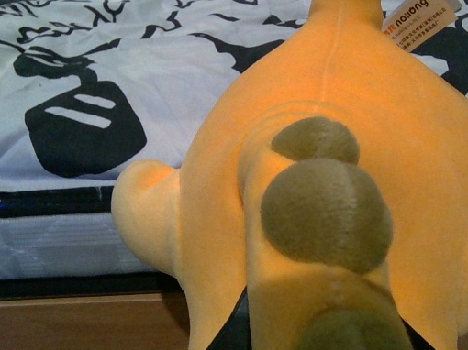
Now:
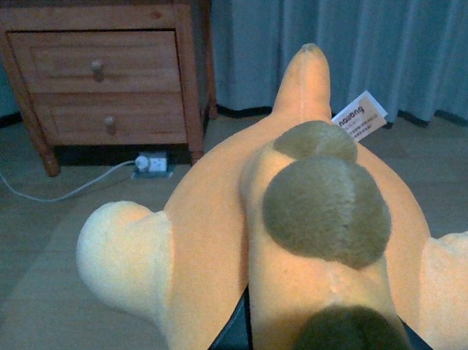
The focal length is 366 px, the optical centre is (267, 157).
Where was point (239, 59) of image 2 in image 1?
hidden
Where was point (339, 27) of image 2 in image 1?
hidden
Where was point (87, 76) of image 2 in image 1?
hidden
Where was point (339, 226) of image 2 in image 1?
moved
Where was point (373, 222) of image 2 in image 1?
on the gripper
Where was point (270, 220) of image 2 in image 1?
on the gripper
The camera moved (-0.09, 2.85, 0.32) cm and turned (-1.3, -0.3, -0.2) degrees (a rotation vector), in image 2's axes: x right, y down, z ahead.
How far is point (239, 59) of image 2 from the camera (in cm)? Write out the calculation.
Match in image 1: hidden, so can't triangulate
Estimated depth ≈ 124.2 cm
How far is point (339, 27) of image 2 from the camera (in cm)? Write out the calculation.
Match in image 1: hidden, so can't triangulate
Estimated depth ≈ 124.0 cm
